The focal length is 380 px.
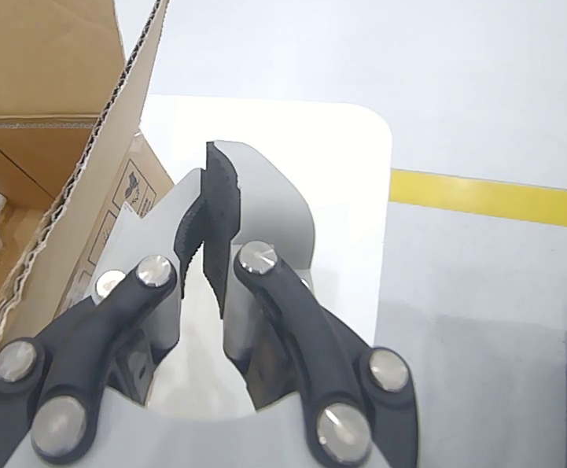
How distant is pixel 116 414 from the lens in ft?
0.21

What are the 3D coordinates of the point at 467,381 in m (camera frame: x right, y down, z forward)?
(0.362, 0.293, 0.868)

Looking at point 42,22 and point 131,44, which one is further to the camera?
point 131,44

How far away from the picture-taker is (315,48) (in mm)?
1292

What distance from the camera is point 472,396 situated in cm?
85.6

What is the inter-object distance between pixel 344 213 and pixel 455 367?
2.147 feet

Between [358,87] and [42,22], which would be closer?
[42,22]

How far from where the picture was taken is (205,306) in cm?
34.4

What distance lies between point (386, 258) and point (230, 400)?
0.72 metres

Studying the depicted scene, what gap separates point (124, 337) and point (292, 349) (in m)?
0.03

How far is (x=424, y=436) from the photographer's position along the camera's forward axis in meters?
0.83

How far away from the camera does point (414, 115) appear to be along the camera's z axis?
3.743 ft

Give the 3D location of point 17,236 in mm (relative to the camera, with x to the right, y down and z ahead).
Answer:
(-303, 8, 386)

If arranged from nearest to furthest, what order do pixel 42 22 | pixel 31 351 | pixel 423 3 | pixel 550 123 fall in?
pixel 31 351 → pixel 42 22 → pixel 550 123 → pixel 423 3

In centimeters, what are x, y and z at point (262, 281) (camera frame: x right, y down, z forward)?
(-0.6, 1.1, 9.0)

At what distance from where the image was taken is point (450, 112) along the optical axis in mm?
1134

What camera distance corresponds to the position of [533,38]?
1.22 metres

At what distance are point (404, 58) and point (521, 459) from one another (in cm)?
106.8

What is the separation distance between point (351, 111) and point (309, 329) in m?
0.37

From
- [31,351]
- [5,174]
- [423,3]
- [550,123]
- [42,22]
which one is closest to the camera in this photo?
[31,351]

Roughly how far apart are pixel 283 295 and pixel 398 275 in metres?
0.91

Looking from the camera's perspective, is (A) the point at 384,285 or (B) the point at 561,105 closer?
(A) the point at 384,285

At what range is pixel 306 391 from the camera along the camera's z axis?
72 millimetres
